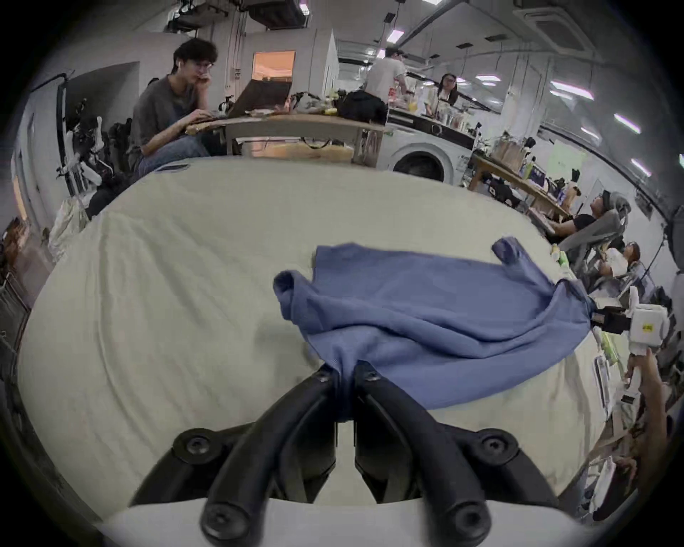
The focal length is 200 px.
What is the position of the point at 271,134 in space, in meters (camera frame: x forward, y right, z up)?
(0.864, -0.372, 0.735)

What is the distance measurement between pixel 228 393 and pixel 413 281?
0.914 feet

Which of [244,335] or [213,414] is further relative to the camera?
[244,335]

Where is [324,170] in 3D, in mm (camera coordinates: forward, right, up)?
(653, -62, 364)

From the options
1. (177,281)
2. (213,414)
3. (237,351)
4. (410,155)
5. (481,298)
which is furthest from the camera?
(410,155)

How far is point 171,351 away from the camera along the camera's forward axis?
0.176 meters

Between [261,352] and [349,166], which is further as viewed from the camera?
[349,166]

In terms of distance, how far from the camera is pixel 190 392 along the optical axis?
0.154m

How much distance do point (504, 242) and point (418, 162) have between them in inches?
33.79

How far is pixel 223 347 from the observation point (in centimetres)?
20.0

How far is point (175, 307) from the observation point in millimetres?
215

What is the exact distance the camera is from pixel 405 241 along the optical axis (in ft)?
1.303

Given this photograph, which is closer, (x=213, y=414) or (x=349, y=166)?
(x=213, y=414)

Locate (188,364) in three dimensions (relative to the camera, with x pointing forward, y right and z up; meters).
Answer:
(0.173, -0.176, -0.104)

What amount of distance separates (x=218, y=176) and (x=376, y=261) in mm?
571

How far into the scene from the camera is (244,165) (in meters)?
0.615

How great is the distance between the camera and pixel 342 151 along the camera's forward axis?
1.310m

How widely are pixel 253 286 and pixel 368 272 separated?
16.4 cm

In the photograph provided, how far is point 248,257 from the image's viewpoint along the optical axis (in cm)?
30.0

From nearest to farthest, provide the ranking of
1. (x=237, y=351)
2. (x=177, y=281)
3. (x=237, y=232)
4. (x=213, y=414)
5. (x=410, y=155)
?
(x=213, y=414) < (x=237, y=351) < (x=177, y=281) < (x=237, y=232) < (x=410, y=155)

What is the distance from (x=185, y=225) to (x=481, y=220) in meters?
0.860

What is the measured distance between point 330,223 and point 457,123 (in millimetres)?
1278

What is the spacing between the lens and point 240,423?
0.149 meters
